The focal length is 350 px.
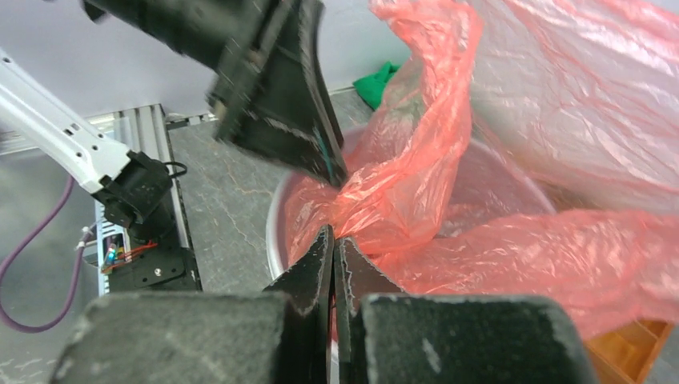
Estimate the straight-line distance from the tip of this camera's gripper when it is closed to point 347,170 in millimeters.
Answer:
86

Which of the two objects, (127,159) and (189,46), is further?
(127,159)

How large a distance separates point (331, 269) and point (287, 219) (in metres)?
0.179

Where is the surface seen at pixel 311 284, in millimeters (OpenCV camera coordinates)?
(-6, 22, 83)

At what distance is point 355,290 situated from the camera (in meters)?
0.079

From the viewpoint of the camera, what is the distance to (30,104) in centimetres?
37.4

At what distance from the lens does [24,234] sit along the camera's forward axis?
53.0cm

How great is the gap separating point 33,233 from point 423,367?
67.7cm

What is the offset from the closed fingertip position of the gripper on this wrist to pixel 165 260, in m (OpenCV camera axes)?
(-0.255, 0.083, 0.362)

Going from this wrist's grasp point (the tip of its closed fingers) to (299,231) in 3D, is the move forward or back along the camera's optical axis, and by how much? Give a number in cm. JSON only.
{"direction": "forward", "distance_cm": 11.5}

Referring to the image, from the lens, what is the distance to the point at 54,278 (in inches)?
19.39

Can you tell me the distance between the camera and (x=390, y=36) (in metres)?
0.844

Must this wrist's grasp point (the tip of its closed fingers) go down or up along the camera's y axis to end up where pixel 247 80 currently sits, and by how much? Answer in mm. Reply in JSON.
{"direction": "up", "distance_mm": 77}

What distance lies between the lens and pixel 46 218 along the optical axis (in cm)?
54.9

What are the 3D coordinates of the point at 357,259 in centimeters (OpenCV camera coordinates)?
(0.6, 1.9, 10.2)

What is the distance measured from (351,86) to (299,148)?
649 mm

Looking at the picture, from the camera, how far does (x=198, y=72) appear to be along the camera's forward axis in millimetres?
716

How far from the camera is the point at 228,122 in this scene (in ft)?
0.628

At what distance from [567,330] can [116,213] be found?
510mm

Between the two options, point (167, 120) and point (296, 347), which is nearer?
point (296, 347)

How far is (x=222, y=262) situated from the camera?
1.741ft

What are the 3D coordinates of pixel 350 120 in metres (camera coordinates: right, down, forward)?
(0.027, -0.158, 0.749)

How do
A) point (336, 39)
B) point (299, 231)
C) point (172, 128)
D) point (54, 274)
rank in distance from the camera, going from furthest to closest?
point (336, 39) > point (172, 128) > point (54, 274) > point (299, 231)

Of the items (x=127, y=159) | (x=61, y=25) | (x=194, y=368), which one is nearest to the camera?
(x=194, y=368)

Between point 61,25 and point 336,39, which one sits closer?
point 61,25

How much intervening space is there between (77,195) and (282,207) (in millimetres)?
497

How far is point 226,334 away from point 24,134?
0.494m
